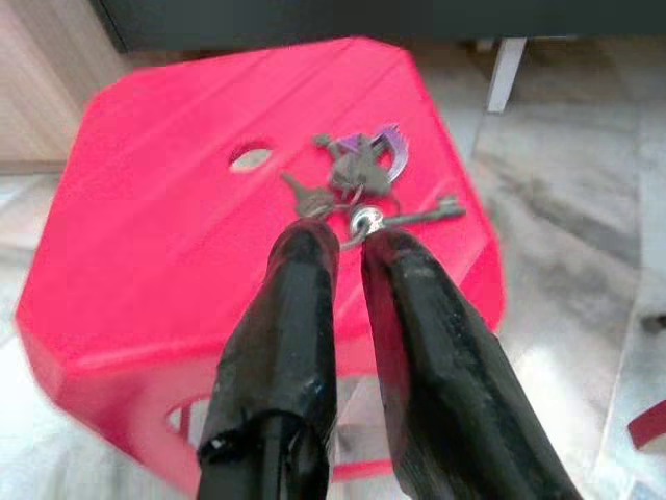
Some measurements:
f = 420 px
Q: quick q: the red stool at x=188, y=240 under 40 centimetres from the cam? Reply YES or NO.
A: YES
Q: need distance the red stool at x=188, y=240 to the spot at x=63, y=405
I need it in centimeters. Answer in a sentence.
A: The straight-line distance between the red stool at x=188, y=240 and the spot at x=63, y=405 is 10.6 centimetres.
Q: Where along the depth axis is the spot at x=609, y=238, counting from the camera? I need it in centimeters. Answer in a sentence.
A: The spot at x=609, y=238 has a depth from the camera of 73.9 centimetres.
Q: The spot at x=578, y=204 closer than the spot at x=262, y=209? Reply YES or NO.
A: NO
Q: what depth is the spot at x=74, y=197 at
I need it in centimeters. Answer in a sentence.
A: The depth of the spot at x=74, y=197 is 27.0 centimetres.
